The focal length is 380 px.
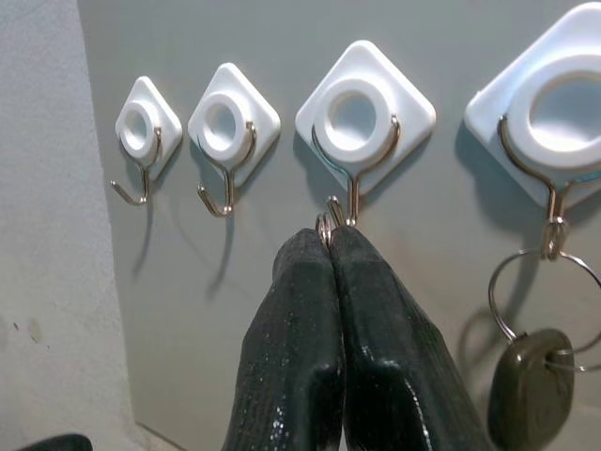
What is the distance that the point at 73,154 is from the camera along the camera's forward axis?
257mm

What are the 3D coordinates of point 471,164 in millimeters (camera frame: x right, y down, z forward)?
(56, -19, 124)

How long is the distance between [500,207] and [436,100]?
41mm

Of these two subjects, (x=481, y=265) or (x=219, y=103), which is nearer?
(x=481, y=265)

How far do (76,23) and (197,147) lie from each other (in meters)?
0.127

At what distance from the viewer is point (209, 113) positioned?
0.176 m

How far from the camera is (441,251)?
0.440ft

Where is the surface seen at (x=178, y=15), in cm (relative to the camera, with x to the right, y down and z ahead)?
(-6.0, -10.0, 18.3)

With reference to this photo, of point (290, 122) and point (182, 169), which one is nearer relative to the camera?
point (290, 122)

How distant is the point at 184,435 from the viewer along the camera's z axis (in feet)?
0.780

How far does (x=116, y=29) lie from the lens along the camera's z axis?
0.211 meters

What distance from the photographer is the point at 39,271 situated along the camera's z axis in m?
0.327

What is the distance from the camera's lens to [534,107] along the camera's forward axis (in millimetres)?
108

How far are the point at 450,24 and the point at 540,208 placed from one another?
0.064m

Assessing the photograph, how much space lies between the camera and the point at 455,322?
0.134 metres

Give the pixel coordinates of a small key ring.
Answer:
(324, 225)

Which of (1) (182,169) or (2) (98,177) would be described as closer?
(1) (182,169)

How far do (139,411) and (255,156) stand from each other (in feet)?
0.695
